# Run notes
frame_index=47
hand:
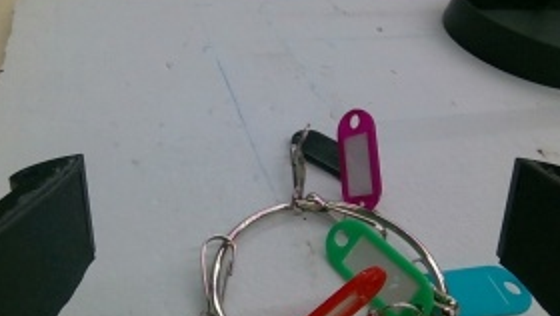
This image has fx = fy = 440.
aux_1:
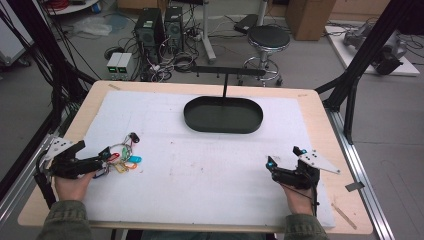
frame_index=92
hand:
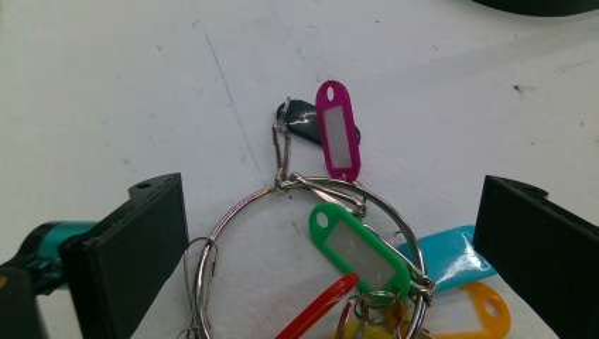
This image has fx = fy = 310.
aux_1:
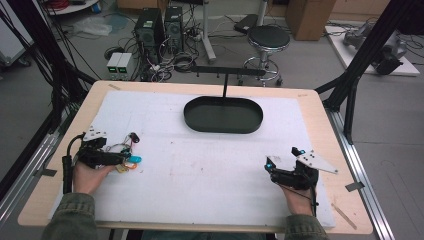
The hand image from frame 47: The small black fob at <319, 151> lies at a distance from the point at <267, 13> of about 17.2 centimetres.
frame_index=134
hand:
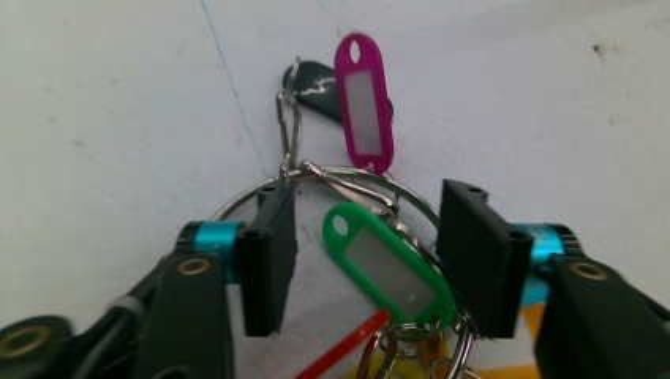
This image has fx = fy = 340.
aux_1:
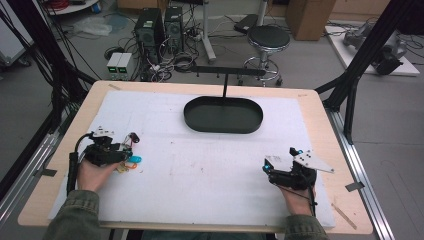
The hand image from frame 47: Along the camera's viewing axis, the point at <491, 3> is 42.6 centimetres out.
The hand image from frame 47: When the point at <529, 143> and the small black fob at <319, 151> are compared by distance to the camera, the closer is the small black fob at <319, 151>.
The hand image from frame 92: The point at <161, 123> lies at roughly 16.7 centimetres from the camera.
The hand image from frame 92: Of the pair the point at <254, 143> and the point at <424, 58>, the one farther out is the point at <424, 58>.
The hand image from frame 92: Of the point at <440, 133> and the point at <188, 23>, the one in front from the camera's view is the point at <440, 133>.
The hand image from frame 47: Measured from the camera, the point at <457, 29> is 35.6 centimetres away.
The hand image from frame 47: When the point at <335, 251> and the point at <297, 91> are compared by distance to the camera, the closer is the point at <335, 251>.
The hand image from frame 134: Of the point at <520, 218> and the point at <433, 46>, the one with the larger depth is the point at <433, 46>.
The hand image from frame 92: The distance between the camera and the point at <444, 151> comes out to 16.2 centimetres.
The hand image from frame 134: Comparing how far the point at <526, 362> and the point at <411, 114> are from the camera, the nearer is the point at <526, 362>.
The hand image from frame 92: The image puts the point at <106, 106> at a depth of 17.3 centimetres.
